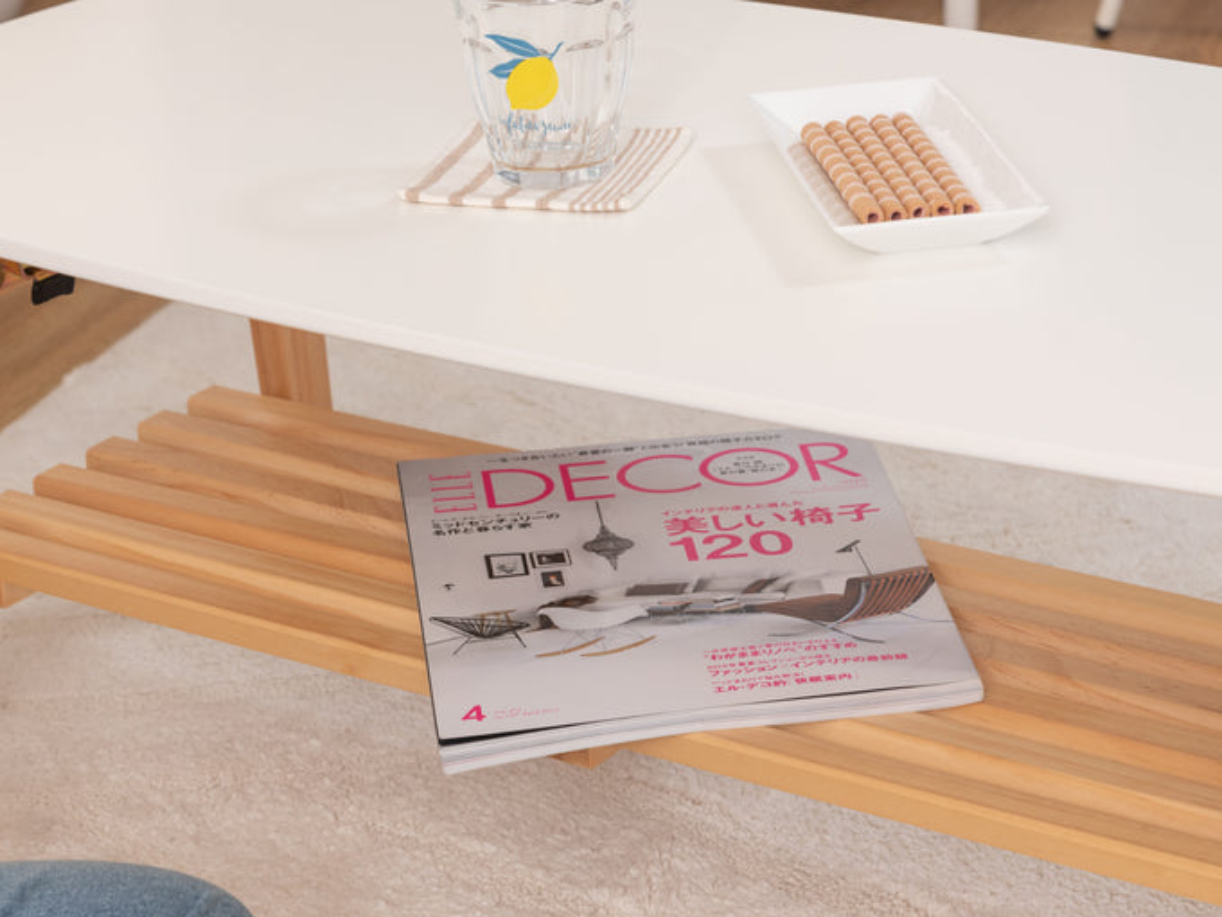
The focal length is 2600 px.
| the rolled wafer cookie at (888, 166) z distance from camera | 1157 millimeters |
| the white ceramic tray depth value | 1217 millimeters |
